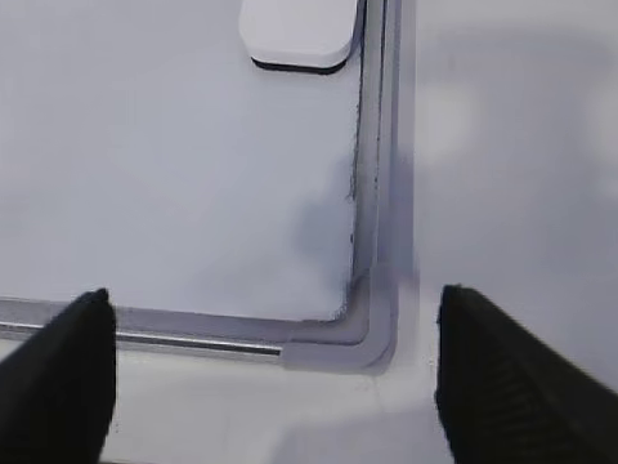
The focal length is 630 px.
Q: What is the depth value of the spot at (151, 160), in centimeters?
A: Approx. 33.0 cm
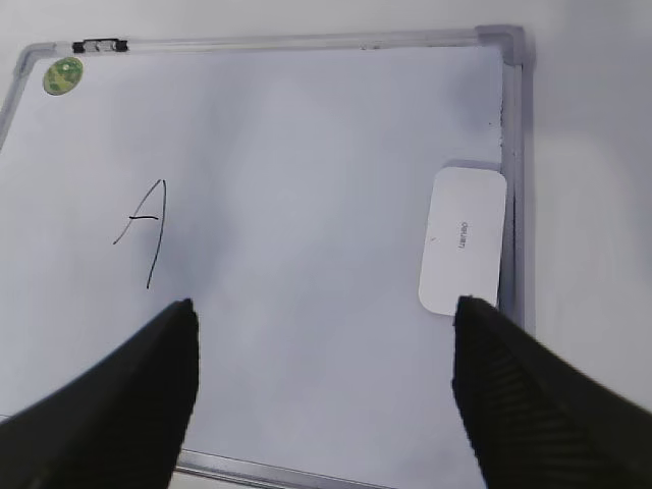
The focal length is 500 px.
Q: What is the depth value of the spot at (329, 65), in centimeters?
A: Approx. 54.1 cm
